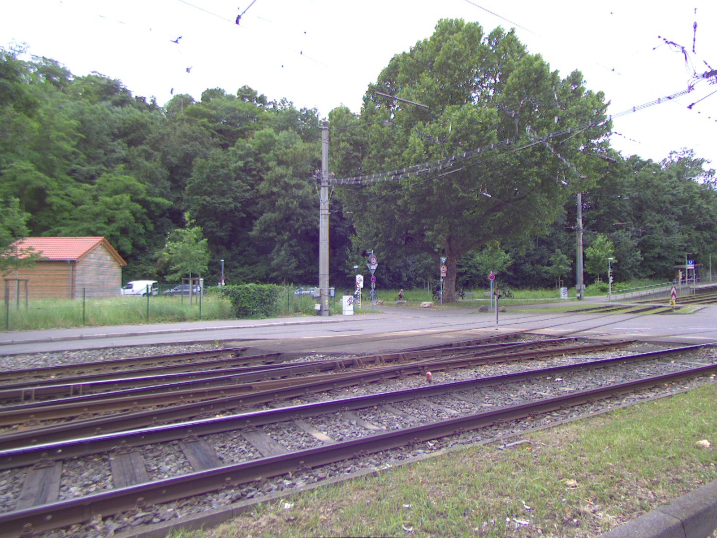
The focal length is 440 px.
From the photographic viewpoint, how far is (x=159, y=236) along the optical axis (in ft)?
176

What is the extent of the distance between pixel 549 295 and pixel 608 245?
44.6 feet

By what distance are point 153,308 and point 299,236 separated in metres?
38.7

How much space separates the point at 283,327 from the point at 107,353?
7665 mm

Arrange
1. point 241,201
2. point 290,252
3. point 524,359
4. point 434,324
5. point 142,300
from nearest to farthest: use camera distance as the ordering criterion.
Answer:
point 524,359, point 434,324, point 142,300, point 290,252, point 241,201

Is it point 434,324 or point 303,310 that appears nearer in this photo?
point 434,324

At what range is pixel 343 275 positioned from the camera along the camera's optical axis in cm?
5667

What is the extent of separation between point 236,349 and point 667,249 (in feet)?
238

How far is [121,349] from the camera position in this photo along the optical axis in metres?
10.5

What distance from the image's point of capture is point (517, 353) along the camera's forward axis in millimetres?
10427

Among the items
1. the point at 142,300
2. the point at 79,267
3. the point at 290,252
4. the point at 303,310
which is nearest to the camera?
the point at 142,300

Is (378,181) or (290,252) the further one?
(290,252)

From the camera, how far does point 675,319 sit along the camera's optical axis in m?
19.6

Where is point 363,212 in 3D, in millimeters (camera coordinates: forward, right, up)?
(43754, 506, 5337)

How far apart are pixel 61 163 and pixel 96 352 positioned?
176ft

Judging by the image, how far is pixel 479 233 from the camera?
37613 mm

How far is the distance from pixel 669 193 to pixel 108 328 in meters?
75.2

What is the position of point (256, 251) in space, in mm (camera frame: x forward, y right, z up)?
(56771, -13141, 2198)

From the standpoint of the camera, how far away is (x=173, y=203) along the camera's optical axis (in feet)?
187

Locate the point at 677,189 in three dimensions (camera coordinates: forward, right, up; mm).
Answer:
(69360, 50060, 11942)

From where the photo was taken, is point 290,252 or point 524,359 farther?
point 290,252

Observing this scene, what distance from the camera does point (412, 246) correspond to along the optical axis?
38666 millimetres

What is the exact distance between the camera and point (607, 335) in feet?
43.7
